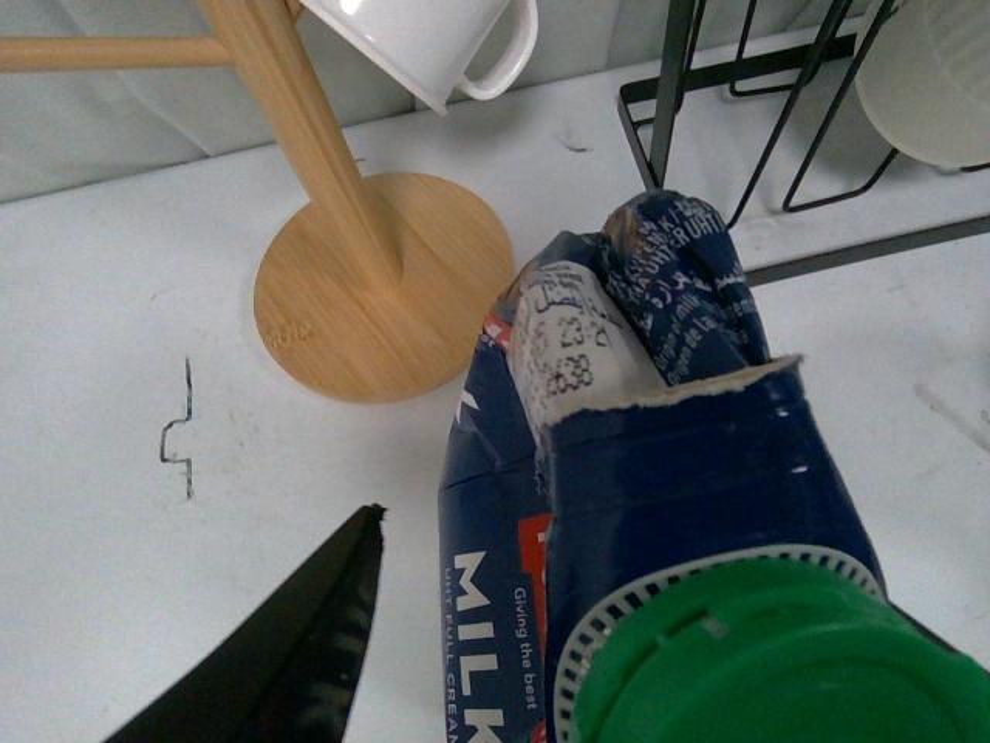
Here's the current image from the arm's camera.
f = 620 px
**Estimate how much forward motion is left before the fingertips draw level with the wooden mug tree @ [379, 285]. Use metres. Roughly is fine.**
About 0.19 m

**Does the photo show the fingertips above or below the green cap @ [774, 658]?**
Above

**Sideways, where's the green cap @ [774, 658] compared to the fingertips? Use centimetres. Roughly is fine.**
1 cm right

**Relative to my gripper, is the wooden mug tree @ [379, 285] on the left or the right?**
Left

